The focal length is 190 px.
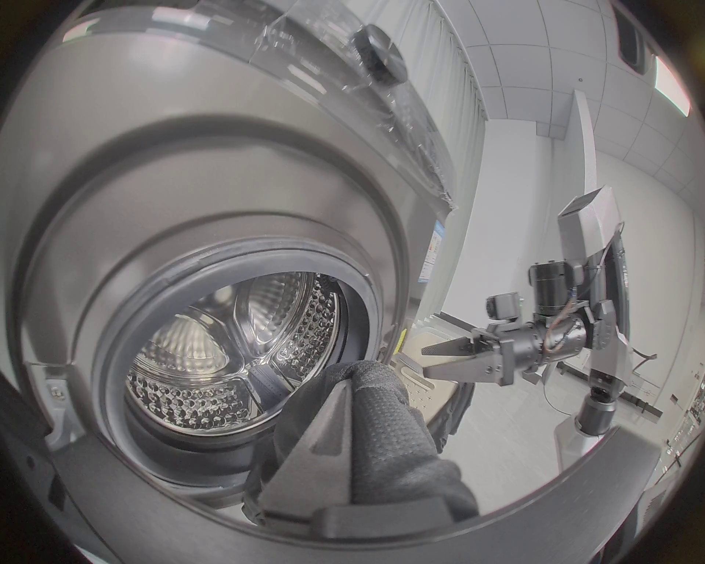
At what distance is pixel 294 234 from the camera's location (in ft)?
0.430

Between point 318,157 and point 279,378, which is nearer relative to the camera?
point 318,157

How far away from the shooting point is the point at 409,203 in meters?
0.210

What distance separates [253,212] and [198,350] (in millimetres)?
415

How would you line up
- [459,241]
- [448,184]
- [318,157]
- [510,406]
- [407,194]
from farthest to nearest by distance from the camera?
[459,241] → [510,406] → [448,184] → [407,194] → [318,157]

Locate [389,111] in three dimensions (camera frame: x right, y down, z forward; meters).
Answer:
(0.031, -0.142, 0.125)

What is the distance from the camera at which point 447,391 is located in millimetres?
473

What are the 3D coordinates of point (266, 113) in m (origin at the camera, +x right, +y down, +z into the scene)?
(-0.046, -0.089, 0.076)

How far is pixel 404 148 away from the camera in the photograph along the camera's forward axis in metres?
0.163

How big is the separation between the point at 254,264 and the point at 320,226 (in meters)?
0.060

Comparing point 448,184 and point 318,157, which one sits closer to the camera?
point 318,157

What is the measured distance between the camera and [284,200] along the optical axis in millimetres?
115

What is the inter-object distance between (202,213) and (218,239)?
0.017 meters

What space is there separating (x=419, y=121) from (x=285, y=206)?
18.4 centimetres

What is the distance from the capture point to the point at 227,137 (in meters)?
0.072

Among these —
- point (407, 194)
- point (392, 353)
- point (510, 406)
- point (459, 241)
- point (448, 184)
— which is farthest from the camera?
point (459, 241)

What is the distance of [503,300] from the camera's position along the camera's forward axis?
187mm

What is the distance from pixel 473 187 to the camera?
202.3 centimetres

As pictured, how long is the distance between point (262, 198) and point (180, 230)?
50 mm

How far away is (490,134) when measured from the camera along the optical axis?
1.931 meters

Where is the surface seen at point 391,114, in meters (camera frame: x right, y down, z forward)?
(0.033, -0.142, 0.128)

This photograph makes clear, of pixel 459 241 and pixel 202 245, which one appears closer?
pixel 202 245

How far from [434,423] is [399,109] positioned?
0.714 m
